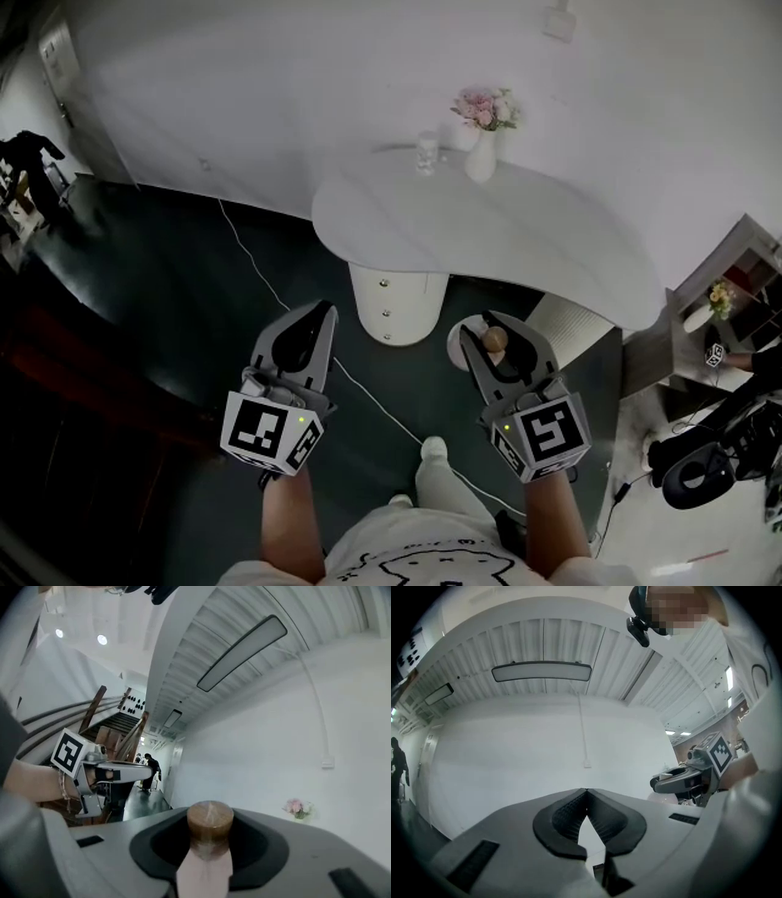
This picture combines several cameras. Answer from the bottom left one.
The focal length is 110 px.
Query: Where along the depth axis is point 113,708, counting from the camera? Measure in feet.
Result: Maybe 13.2 ft.
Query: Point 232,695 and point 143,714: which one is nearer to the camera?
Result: Point 232,695 is nearer.
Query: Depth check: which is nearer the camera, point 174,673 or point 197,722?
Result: Point 174,673, by the look of it.
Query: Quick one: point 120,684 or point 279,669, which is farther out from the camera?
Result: Point 120,684 lies farther out.
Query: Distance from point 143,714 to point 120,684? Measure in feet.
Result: About 9.9 ft.
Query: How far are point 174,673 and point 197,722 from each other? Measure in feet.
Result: That's roughly 4.6 ft.
